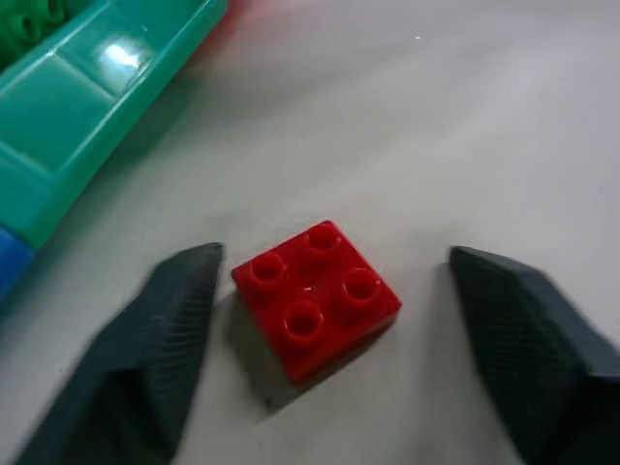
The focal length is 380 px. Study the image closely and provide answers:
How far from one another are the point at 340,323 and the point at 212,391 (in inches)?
1.32

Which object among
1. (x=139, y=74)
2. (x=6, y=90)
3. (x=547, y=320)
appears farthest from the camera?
(x=139, y=74)

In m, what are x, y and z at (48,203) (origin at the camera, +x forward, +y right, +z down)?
(0.088, -0.061, -0.007)

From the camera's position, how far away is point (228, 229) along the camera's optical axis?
11.2 centimetres

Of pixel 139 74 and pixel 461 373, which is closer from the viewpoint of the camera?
pixel 461 373

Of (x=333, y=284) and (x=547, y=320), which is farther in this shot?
(x=333, y=284)

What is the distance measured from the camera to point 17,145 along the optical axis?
0.086 metres

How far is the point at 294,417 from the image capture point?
3.29 inches

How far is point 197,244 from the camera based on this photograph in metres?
0.109

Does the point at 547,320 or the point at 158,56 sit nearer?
the point at 547,320

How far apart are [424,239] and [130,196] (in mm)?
90

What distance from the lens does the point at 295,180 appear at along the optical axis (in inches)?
4.77

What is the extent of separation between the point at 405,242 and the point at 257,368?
5.3cm

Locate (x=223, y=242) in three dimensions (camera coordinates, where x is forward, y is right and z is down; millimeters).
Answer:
(109, -25, 3)

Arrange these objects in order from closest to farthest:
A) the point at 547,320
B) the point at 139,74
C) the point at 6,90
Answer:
the point at 547,320 → the point at 6,90 → the point at 139,74

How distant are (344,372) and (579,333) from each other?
0.048 metres

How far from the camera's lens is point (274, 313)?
0.086m

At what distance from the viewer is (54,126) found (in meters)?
0.092

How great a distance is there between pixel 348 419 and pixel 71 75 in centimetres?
10.8

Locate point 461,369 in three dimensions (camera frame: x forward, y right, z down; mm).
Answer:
(88, 35, 32)

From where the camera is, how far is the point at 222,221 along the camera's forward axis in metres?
0.113

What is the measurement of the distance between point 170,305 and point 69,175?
0.048m

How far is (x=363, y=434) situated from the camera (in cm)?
8.0
